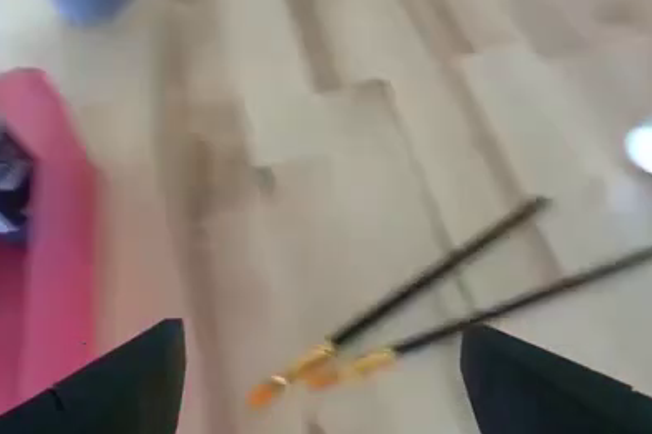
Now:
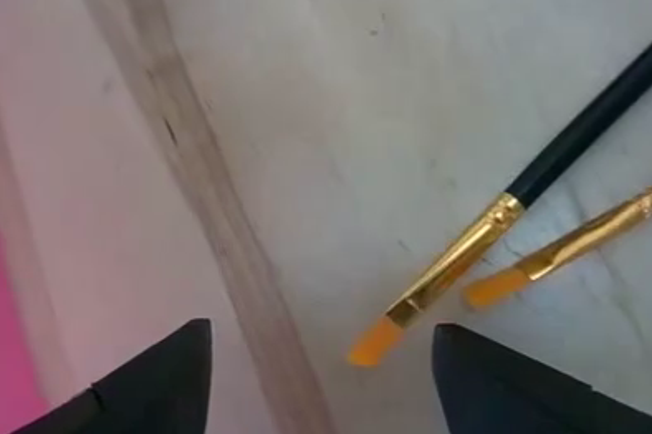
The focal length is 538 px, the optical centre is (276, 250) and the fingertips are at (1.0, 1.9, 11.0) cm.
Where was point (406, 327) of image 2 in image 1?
[280, 391]
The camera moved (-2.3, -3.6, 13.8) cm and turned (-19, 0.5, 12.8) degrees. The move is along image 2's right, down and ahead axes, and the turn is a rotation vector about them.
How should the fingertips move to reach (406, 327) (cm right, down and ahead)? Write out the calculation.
Match in image 1: (280, 391)
Lens distortion: small
Without the rotation = (280, 391) rotated by (19, -0.5, -12.8) degrees = (286, 207)
Parallax in x = 286 − 406 = -120 px
Pixels from centre = 286 − 276 = 10 px
Depth = (focal length × move right − pixels from centre × move ahead) / parallax = (538 × (-2.3) − 10 × 13.8) / (-120) = (-1237.4 − 138) / (-120) = -1375.4 / (-120) = 11.5 cm
Right of the camera = (x − centre x) × depth / focal length = (406 − 276) × 11.5 / 538 = 2.8 cm
Down from the camera = (y − centre y) × depth / focal length = (327 − 250) × 11.5 / 538 = 1.6 cm
Offset = (right, down, depth) − fingertips = (2.8, 1.6, 11.5) − (1.0, 1.9, 11.0) = (1.8, -0.3, 0.5) cm
Between the fingers? maybe
